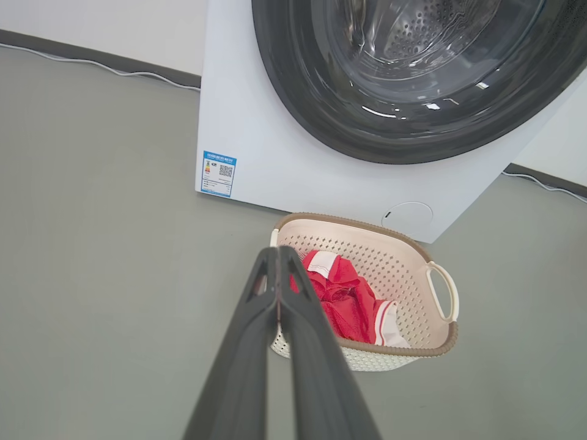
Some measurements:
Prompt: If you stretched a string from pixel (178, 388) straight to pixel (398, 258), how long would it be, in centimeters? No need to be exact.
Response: 48 centimeters

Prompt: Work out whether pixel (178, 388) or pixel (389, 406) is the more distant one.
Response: That would be pixel (389, 406).

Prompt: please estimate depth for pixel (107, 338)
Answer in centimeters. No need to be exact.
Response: Looks like 44 centimeters.

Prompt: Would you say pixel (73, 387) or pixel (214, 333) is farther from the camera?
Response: Pixel (214, 333) is deeper.

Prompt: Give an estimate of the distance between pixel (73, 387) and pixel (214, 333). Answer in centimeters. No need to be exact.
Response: Roughly 21 centimeters in a straight line.

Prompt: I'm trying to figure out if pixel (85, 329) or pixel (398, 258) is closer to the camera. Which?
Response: Pixel (85, 329), by the look of it.

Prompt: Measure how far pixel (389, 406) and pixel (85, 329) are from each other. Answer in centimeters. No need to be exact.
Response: It's about 51 centimeters.

